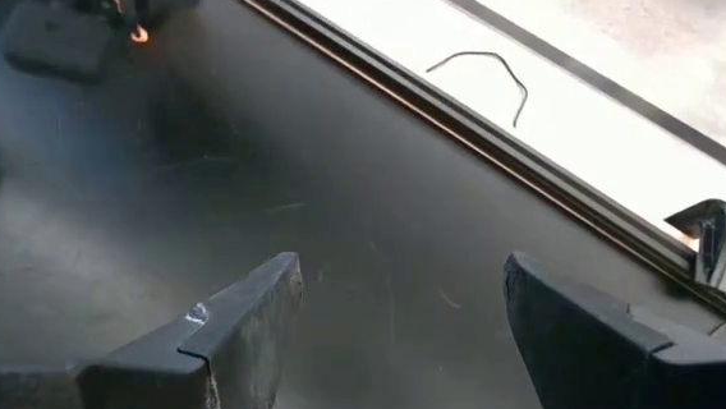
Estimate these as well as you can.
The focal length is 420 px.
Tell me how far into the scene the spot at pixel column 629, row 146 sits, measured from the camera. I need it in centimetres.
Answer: 138.6 centimetres.
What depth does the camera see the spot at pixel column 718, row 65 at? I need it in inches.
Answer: Approximately 61.4 inches.
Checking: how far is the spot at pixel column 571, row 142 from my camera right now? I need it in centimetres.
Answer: Maybe 138.3 centimetres.
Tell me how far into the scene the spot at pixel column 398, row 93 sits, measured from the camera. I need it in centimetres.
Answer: Looks like 39.7 centimetres.
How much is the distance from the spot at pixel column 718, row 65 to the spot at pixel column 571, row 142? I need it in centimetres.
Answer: Roughly 76.4 centimetres.
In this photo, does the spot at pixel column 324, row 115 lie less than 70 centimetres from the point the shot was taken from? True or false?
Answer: true
